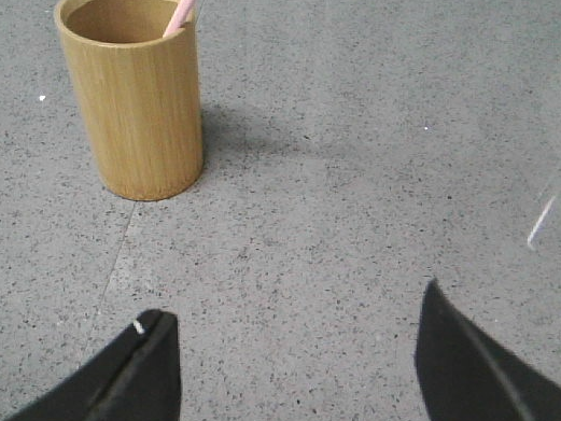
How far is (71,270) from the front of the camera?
1.160 feet

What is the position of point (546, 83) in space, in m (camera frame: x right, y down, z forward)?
(0.260, -0.124, 0.518)

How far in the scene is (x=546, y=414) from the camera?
0.235ft

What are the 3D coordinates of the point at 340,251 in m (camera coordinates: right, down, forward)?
(0.043, 0.029, 0.374)

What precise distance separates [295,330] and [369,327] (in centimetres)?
4.7

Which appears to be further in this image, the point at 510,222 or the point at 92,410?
the point at 510,222

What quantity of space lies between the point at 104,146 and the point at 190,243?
8.7 cm

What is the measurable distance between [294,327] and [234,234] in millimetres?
84

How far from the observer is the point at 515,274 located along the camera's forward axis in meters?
0.369

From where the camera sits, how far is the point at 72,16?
12.87 inches

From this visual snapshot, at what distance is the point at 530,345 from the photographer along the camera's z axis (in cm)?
33.4

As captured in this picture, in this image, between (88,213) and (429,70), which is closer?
(88,213)

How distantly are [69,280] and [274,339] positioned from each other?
13.9cm

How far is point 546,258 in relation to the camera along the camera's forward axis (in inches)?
14.91

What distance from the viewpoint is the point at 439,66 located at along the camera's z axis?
530 mm

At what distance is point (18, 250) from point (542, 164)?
16.05 inches

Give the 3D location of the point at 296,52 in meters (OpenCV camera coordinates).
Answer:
(0.016, -0.160, 0.533)

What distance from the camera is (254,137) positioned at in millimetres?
447

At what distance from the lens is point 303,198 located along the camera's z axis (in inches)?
15.93

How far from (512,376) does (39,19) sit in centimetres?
58.8

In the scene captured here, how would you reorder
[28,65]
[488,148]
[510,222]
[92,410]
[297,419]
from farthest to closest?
[28,65] → [488,148] → [510,222] → [297,419] → [92,410]

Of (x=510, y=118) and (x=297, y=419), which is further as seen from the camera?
(x=510, y=118)

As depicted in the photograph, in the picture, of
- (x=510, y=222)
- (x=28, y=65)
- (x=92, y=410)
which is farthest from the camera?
(x=28, y=65)
